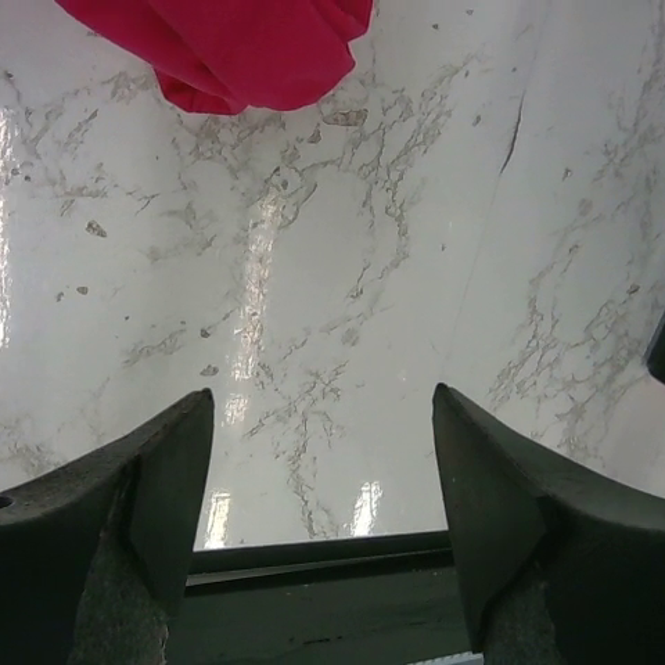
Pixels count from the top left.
Distance, please: fingertips to the red cloth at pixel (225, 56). Answer in centimeters.

15.8

